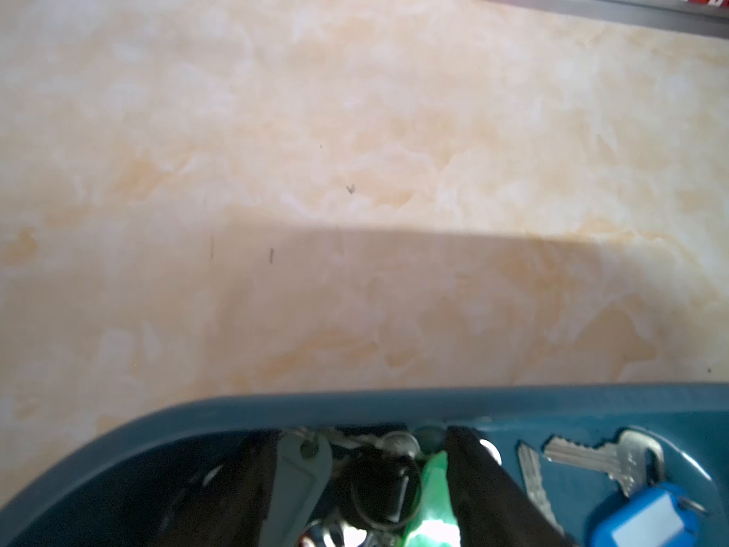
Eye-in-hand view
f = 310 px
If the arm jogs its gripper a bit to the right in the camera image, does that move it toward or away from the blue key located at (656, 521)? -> toward
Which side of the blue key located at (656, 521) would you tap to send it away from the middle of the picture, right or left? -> left
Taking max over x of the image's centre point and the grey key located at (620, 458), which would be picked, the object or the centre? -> the object
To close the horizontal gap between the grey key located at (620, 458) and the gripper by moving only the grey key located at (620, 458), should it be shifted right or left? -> left
